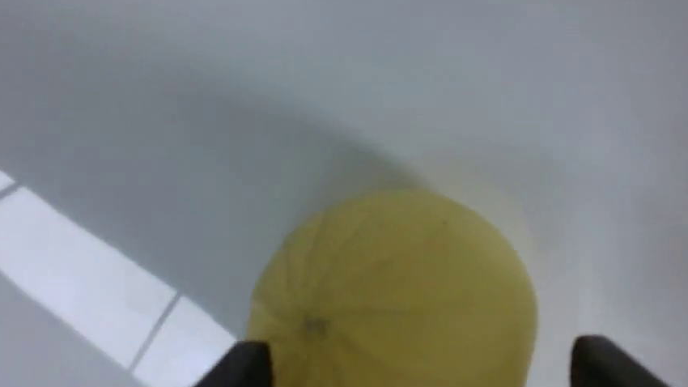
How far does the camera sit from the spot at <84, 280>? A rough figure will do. 173 mm
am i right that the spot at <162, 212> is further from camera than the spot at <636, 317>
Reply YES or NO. YES
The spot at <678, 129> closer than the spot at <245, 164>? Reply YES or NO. YES
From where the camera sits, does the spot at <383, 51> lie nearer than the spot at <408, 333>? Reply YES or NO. NO
